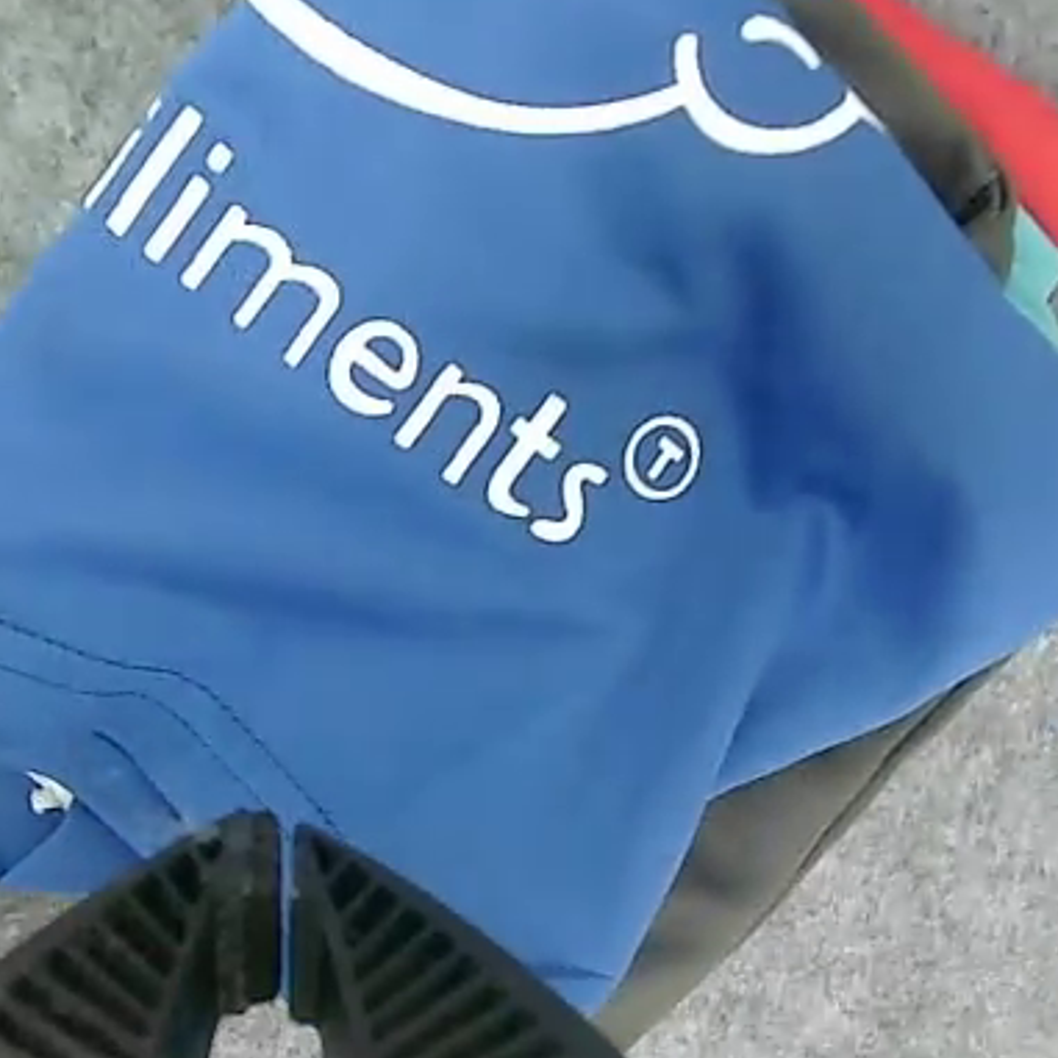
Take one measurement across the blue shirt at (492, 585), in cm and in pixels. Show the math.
Physical size ≈ 13.1 cm
Edges: (124, 146), (695, 827)
Apparent size = √((695 - 124)² + (827 - 146)²) = 889 px
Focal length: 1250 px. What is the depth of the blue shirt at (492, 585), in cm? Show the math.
Distance = focal length · physical size / apparent size = 1250 · 13.1 / 889 = 18.4 cm
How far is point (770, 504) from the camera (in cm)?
19.1
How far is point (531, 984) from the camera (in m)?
0.104
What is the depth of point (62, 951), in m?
0.105
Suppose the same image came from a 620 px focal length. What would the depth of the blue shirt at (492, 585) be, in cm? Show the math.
Distance = focal length · physical size / apparent size = 620 · 13.1 / 889 = 9.1 cm
